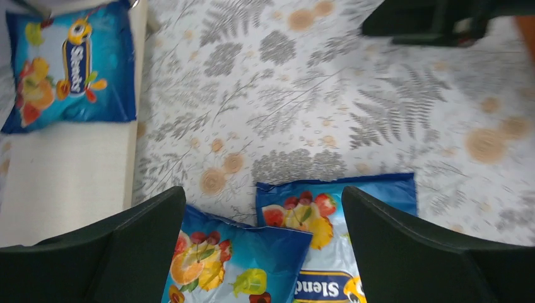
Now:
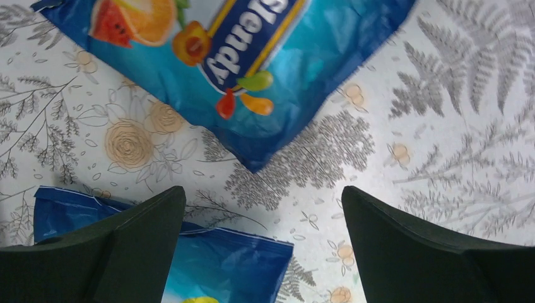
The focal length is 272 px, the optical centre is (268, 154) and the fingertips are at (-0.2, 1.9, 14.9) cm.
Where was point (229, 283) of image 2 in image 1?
[274, 258]
